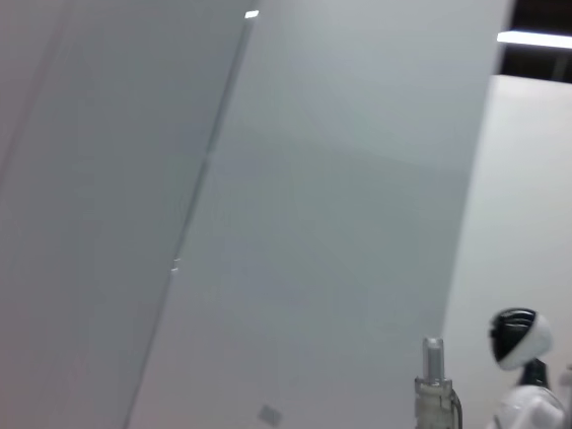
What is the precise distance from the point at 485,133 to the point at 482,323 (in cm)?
94.4

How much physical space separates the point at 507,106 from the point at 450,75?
2393 mm

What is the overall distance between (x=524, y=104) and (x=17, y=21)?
298.6 centimetres

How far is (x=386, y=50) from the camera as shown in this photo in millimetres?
952

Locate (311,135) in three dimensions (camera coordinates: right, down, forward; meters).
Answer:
(0.039, -0.121, 0.937)

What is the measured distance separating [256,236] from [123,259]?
210 millimetres

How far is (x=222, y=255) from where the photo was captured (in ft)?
2.99

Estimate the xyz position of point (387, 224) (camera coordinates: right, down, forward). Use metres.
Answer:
(0.146, 0.015, 0.885)

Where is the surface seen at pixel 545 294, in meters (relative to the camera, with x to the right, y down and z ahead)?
(1.174, 0.364, 2.839)

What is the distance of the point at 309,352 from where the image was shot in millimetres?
861

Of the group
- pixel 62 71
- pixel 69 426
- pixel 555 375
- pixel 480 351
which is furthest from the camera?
pixel 480 351

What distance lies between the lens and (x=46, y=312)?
649mm

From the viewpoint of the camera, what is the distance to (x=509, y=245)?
9.574 feet

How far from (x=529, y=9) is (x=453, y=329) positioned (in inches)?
98.67

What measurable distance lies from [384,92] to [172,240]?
388mm

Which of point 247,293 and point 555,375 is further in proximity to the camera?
point 555,375

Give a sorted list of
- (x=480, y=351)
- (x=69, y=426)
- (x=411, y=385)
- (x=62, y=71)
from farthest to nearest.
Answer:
1. (x=480, y=351)
2. (x=411, y=385)
3. (x=69, y=426)
4. (x=62, y=71)

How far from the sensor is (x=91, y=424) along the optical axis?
0.79m

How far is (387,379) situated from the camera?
836mm

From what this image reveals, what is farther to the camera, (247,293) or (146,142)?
(247,293)

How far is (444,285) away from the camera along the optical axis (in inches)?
33.56

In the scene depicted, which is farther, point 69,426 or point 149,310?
point 149,310

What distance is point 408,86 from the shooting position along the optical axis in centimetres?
93.2
